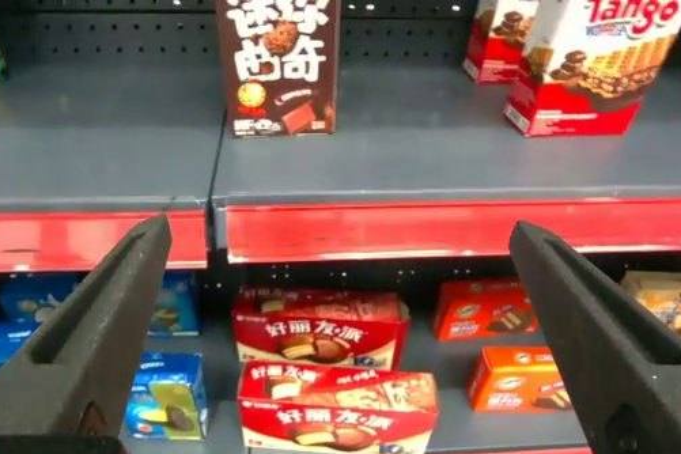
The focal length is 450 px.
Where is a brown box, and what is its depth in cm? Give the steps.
Pixel: (280, 61)
Opposite edges: (224, 68), (336, 68)
Apparent size = 336 - 224 = 112 px
True size ≈ 8.4 cm
Depth = focal length · true size / apparent size = 450 · 8.4 / 112 = 33.8 cm
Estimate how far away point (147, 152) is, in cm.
34.6
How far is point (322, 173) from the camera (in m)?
0.322
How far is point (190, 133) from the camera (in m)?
0.373
